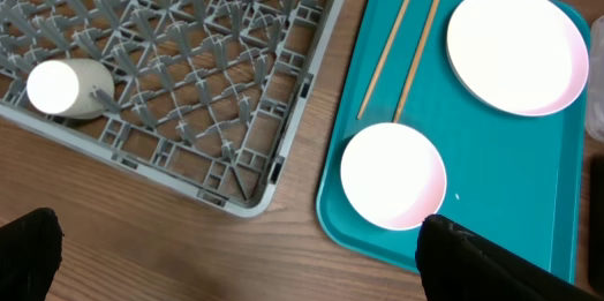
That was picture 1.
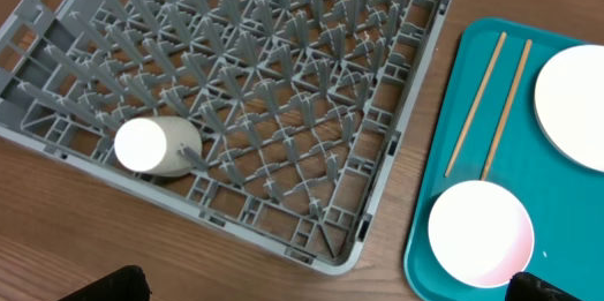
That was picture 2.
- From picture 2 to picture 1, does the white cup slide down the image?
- No.
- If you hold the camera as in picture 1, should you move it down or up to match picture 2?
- Up.
